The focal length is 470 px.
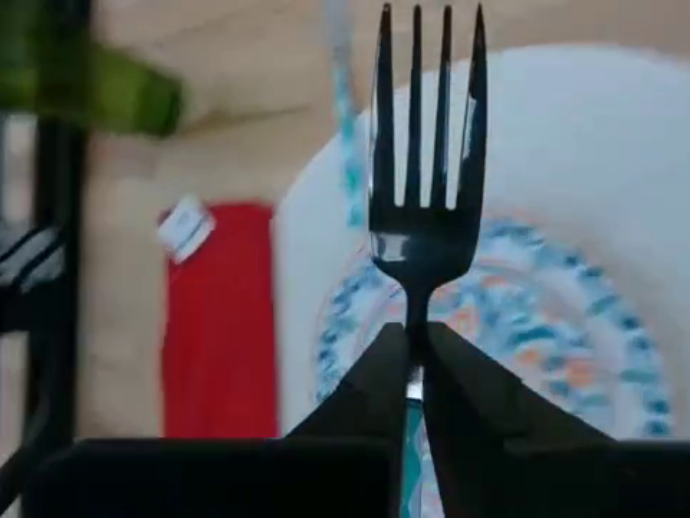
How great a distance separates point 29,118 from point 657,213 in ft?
2.111

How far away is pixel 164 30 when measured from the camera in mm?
436

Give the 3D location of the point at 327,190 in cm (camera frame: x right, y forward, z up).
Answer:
(-1.2, 32.6, 4.8)

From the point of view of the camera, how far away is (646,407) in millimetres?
209

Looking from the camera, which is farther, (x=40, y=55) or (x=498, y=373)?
(x=40, y=55)

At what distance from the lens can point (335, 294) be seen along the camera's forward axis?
0.303m

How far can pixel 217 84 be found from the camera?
39.5 cm

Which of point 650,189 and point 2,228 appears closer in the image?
point 650,189

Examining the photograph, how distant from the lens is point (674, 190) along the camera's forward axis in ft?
0.697

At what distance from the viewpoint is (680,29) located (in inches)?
8.46

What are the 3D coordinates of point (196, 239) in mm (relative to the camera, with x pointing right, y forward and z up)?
(-121, 384, 16)

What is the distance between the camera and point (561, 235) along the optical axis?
0.228 m

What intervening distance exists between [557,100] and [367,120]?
0.393ft

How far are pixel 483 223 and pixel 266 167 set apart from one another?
7.23 inches

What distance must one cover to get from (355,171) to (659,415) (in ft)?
0.696

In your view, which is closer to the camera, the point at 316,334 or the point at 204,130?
the point at 316,334

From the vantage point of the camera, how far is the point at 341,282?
0.985 ft
